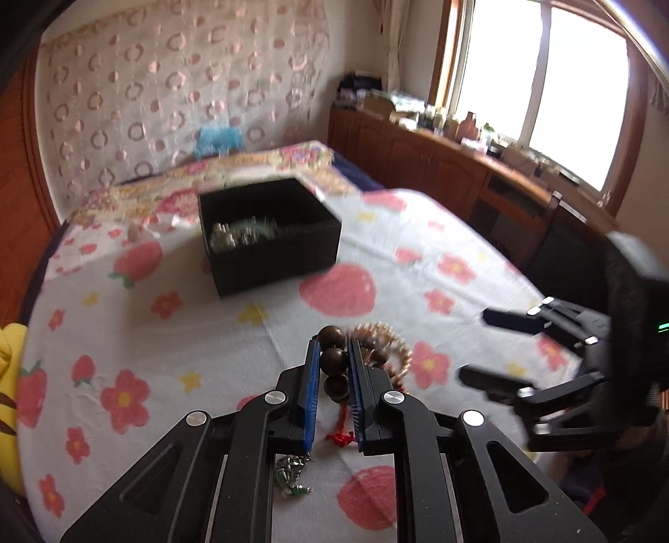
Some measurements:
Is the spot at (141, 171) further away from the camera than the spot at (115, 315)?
Yes.

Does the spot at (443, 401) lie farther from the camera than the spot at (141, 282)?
No.

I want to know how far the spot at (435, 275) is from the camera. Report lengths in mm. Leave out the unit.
288

